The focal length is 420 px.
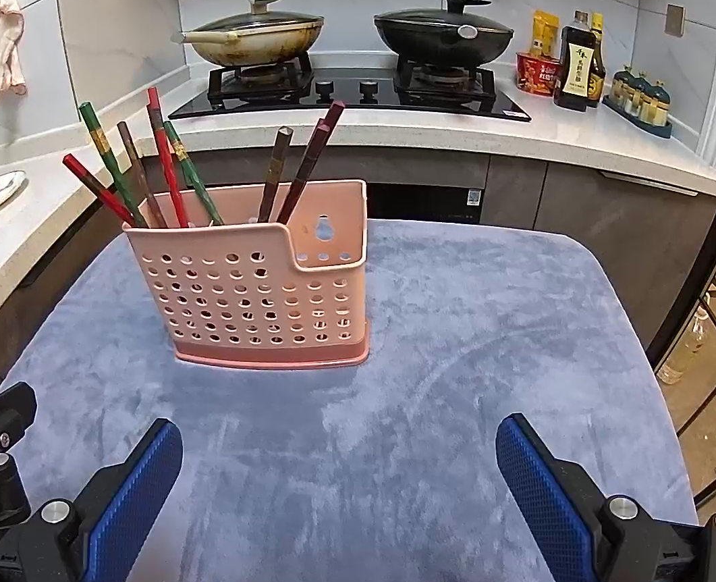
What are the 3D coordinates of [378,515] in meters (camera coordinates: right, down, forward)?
(0.015, 0.152, 0.255)

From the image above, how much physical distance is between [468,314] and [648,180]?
62.0 centimetres

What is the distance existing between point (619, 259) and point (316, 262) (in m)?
0.806

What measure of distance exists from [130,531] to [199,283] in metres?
0.246

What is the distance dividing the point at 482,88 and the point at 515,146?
0.837 ft

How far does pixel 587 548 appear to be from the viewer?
6.5cm

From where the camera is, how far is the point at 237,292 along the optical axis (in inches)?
12.12

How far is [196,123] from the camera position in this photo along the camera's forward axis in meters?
0.736

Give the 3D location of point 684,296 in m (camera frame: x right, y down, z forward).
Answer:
(0.907, 0.003, 0.900)

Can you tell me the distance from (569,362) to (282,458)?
0.885ft

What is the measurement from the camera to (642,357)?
35.4 cm

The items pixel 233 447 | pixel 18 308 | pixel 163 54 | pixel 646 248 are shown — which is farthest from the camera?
pixel 163 54

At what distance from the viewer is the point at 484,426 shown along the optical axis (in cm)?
30.7

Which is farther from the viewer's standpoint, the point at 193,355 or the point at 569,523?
the point at 193,355

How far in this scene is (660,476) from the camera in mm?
254

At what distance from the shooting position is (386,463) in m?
0.287

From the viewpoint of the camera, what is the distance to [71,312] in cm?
41.9

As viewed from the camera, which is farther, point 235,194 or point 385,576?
point 235,194

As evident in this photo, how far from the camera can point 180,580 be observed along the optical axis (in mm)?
212

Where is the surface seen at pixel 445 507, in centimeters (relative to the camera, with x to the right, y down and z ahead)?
(6.2, 14.8, 25.7)

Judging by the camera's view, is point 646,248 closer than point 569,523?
No

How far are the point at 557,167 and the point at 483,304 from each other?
0.468m

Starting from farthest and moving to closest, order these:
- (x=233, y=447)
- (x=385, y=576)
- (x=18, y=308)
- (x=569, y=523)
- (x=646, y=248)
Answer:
(x=646, y=248) > (x=18, y=308) > (x=233, y=447) > (x=385, y=576) > (x=569, y=523)
